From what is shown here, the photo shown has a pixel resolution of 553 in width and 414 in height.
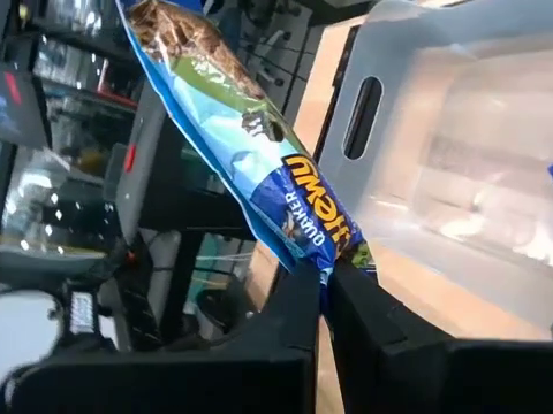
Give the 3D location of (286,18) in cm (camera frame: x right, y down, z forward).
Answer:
(7.6, -144.4, 285.3)

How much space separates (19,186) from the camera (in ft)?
9.602

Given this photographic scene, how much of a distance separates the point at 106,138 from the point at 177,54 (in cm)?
335.7

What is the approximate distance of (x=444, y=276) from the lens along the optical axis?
240 millimetres

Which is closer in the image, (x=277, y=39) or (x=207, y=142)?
(x=207, y=142)

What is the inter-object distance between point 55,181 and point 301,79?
211.9 centimetres

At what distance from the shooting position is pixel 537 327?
0.184 m

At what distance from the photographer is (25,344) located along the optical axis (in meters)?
2.762

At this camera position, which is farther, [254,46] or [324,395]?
[254,46]

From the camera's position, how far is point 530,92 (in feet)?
0.697

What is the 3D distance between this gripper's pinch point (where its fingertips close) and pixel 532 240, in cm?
15.1

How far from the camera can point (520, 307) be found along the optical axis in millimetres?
194

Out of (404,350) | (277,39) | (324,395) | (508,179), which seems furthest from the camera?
(277,39)

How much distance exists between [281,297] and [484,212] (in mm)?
193

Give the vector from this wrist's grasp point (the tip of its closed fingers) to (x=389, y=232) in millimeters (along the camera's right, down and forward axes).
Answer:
(76, 2, 183)

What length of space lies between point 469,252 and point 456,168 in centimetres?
5.8

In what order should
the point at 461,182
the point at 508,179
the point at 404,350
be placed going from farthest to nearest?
the point at 461,182 → the point at 508,179 → the point at 404,350

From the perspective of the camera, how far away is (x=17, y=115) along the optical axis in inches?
30.12

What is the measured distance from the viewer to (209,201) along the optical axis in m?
0.748

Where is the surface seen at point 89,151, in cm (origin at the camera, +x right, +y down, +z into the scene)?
(-154.0, -46.0, 309.9)

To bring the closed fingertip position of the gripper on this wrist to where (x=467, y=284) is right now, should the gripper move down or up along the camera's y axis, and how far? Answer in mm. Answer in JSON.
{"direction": "down", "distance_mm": 29}

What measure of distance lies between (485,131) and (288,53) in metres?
2.646

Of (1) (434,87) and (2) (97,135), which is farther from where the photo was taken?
(2) (97,135)

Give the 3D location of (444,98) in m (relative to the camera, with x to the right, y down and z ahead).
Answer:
(0.123, -0.080, 0.270)

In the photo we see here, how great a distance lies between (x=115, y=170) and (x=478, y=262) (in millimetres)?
2971

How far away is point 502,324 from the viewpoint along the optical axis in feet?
0.657

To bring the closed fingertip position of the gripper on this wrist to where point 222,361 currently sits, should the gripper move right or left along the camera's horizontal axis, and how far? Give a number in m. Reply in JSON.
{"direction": "left", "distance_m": 0.018}
